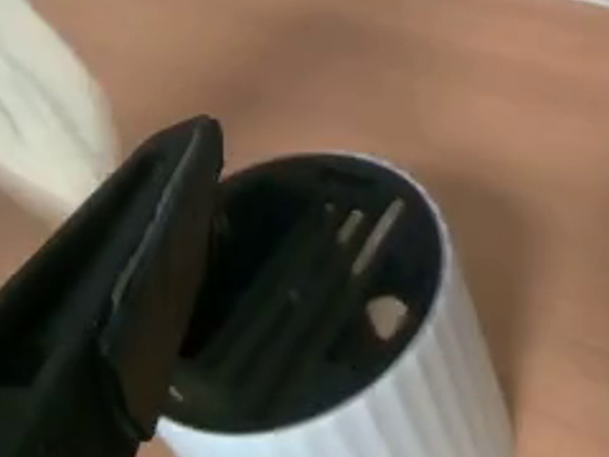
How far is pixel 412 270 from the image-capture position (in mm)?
338

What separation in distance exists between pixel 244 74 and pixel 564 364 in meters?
0.41

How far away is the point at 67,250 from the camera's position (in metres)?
0.10

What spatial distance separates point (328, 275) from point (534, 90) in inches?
14.56

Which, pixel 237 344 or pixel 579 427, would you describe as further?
pixel 579 427

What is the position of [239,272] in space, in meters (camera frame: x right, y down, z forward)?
(-0.026, 0.018, 0.369)

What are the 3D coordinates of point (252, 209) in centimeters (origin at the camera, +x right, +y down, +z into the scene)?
(-2.2, -1.0, 38.5)

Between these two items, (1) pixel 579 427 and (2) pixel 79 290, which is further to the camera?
(1) pixel 579 427

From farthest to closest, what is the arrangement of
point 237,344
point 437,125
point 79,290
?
1. point 437,125
2. point 237,344
3. point 79,290

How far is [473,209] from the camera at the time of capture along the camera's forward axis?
1.937ft

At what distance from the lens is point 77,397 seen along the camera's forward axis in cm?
8.3

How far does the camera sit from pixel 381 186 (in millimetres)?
369

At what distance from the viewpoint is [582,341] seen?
50.1 centimetres

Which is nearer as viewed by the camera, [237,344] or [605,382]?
[237,344]

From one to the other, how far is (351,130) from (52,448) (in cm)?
61.3

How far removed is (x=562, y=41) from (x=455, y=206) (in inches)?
7.77

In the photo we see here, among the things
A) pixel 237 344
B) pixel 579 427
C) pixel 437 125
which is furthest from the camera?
pixel 437 125

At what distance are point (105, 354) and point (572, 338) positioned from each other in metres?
0.46

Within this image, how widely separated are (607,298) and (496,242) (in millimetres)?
89

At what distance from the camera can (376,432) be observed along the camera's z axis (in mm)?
323

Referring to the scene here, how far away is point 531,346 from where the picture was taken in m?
0.51

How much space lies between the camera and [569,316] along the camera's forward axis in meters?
0.51

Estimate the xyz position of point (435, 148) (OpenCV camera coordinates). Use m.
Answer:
(0.102, -0.063, 0.641)
